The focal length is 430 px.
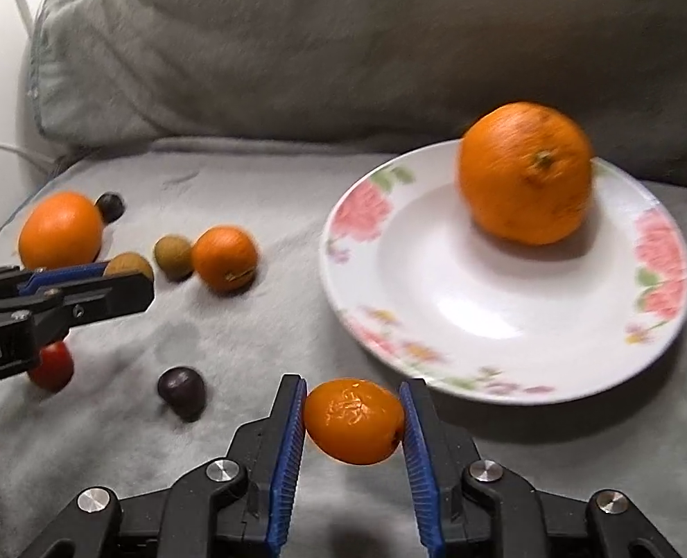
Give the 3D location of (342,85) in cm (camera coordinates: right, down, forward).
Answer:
(-0.1, -13.6, 27.8)

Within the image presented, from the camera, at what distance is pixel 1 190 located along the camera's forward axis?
0.384m

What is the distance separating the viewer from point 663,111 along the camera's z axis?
20.2 cm

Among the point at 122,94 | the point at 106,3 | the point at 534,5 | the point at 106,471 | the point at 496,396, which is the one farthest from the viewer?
the point at 122,94

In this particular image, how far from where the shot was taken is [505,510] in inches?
2.59

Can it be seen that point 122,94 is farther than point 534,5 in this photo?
Yes

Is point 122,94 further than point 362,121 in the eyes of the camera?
Yes

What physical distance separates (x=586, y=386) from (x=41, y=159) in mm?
585

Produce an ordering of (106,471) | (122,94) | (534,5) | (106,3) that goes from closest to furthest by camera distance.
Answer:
(106,471) → (534,5) → (106,3) → (122,94)

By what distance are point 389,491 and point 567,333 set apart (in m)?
0.102

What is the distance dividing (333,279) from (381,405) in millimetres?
85

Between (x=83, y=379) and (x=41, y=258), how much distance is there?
0.350ft

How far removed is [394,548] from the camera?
0.413 ft

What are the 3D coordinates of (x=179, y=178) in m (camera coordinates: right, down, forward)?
(-0.143, -0.088, 0.346)

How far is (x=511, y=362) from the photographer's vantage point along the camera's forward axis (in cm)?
16.0

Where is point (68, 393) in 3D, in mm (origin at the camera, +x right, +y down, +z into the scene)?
(-159, 66, 203)

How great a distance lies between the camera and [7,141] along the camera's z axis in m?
0.377

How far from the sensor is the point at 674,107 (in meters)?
0.196

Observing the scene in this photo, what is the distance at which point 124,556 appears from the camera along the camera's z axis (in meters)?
0.062

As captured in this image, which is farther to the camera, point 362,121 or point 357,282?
point 362,121

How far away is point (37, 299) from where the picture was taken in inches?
5.02

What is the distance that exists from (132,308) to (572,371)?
7.14 inches

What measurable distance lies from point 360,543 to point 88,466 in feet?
0.445
